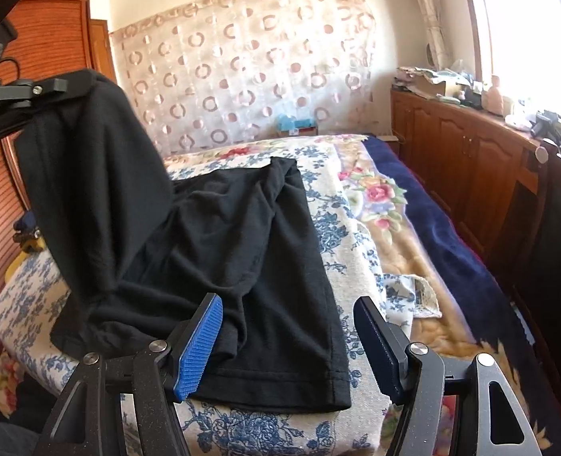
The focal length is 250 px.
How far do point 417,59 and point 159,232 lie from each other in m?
2.40

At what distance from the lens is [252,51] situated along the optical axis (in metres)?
1.64

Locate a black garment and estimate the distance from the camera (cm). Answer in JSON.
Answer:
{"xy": [234, 229], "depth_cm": 23.2}

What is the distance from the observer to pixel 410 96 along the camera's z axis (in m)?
1.45

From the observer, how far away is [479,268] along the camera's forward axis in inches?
16.59

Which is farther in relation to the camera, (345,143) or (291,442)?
(345,143)

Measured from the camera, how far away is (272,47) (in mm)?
1614

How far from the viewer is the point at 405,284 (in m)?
0.42

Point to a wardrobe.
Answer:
(54, 41)

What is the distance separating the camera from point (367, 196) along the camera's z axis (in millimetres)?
785

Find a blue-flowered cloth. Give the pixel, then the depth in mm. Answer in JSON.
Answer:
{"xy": [254, 429], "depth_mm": 102}

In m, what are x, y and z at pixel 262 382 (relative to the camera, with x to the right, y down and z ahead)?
(-0.011, 0.091, 0.124)

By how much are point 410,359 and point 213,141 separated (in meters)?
2.31

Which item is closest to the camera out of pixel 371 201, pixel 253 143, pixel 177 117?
pixel 371 201

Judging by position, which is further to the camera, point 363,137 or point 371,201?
point 363,137

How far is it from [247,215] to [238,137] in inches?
80.70

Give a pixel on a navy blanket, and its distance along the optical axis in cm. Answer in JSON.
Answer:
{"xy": [446, 225], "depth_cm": 59.0}

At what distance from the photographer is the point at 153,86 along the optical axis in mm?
1756

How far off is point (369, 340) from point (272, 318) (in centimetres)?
8.8

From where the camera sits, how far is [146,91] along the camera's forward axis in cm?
177.8

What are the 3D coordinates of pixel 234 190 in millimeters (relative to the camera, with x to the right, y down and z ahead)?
(-55, -45, 291)
